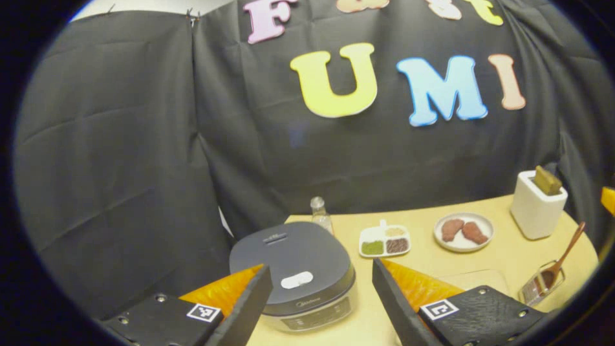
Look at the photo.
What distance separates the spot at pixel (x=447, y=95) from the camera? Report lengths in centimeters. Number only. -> 63.2
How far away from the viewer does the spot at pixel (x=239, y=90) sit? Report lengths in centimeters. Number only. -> 88.6
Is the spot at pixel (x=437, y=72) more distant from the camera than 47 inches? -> No
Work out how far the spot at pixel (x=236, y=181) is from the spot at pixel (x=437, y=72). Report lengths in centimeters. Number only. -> 108.5
